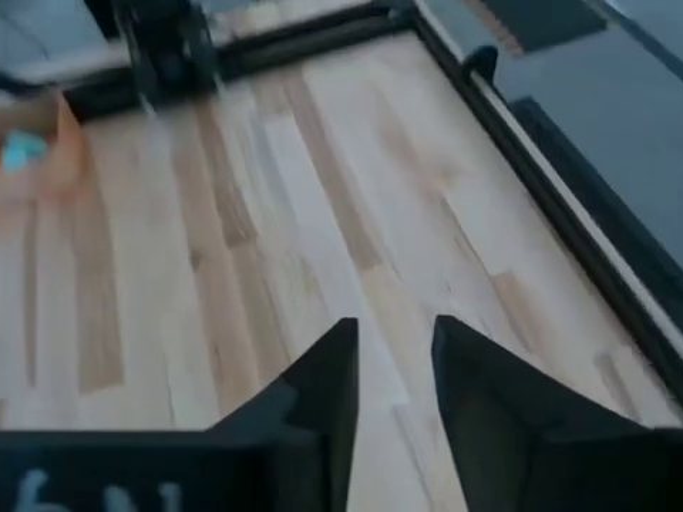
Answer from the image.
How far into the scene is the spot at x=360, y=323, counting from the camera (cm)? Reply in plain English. About 47.9 cm from the camera.
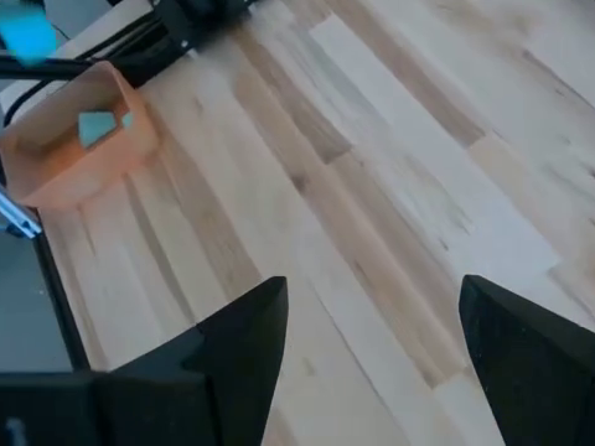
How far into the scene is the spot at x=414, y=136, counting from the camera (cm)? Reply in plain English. About 44.6 cm from the camera.
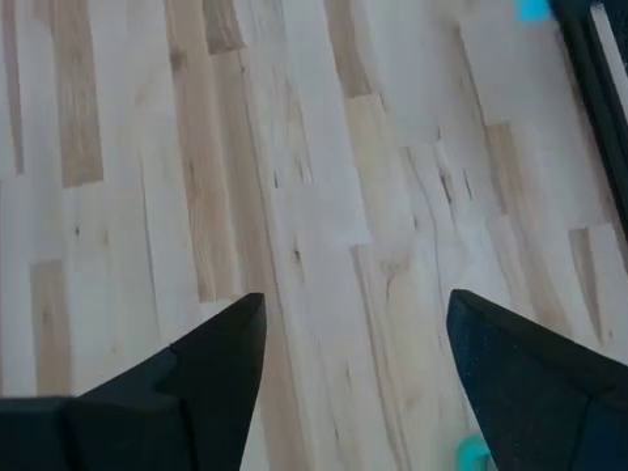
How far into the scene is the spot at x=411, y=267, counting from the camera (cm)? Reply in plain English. About 39.9 cm from the camera.
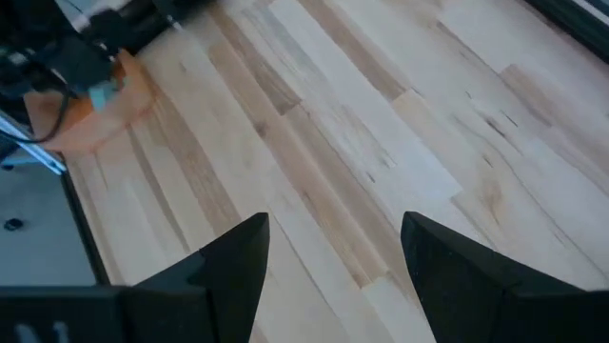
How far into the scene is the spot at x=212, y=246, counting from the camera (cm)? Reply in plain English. About 7.7 cm from the camera.
